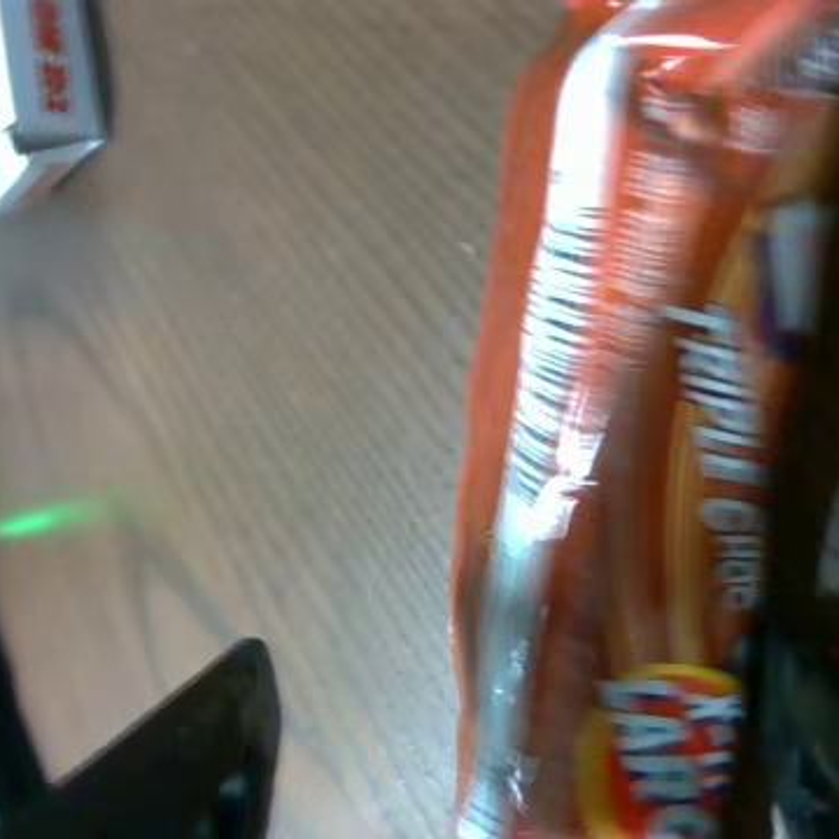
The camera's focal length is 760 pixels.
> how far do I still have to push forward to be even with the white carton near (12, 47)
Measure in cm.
13.3cm.
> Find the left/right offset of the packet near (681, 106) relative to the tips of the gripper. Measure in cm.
1.6cm right.
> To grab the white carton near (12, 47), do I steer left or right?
Left.
